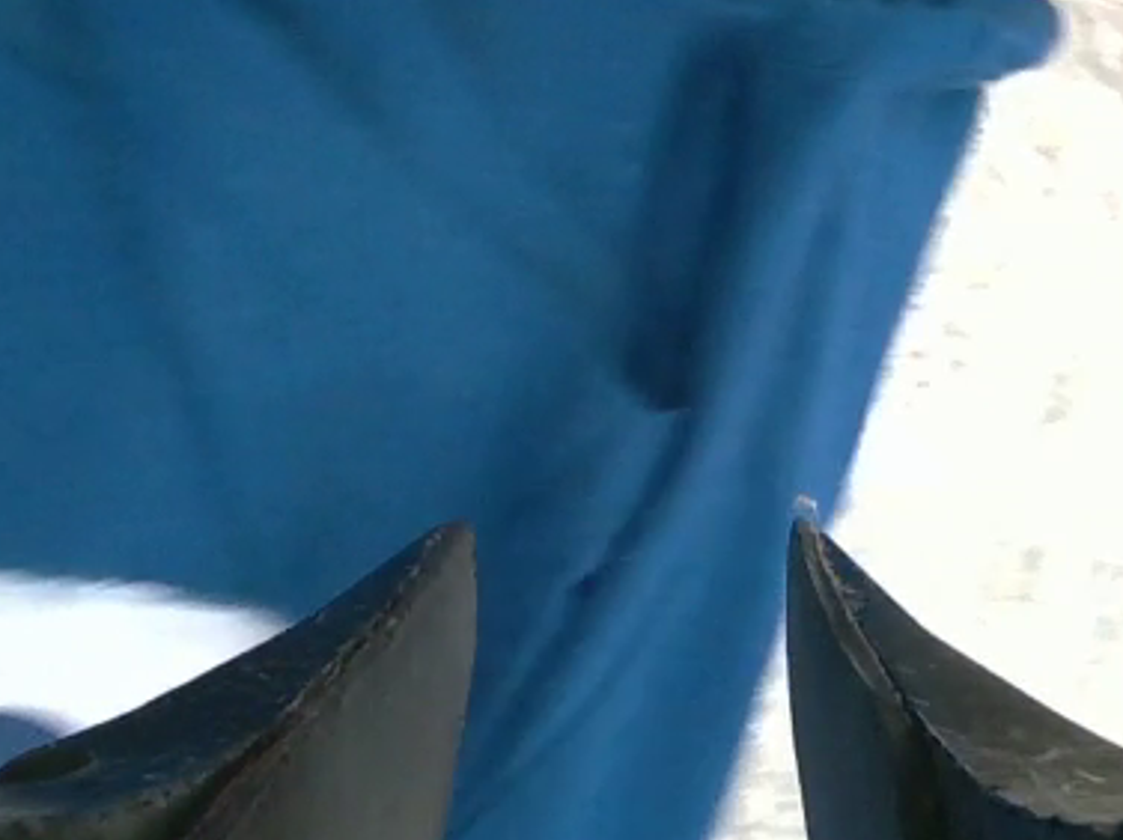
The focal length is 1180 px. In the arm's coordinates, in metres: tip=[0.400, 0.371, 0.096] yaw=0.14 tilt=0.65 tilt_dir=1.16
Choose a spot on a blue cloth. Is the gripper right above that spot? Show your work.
Blue cloth: pixel (275, 138)
Where the gripper would land: (493, 389)
Gap right in the image ≈ -0.034 m
Gap up in the image ≈ 0.047 m
Image right, in the arm's axes = (cos(yaw), sin(yaw)) = (cos(0.14), sin(0.14)) = (0.990, 0.140)
Image up, in the arm's axes = (-sin(yaw), cos(yaw)) = (-0.140, 0.990)
Move = gap right · image right + gap up · image up = -0.034 · (0.990, 0.140) + 0.047 · (-0.140, 0.990) = (-0.040, 0.042) m
New position = tip + move = (0.400, 0.371) + (-0.040, 0.042) = (0.360, 0.413) m
Length of the move = √((-0.040)² + 0.042²) = 0.058 m
Lined up (within 0.02 m)? 0.058 ≥ 0.02, so no
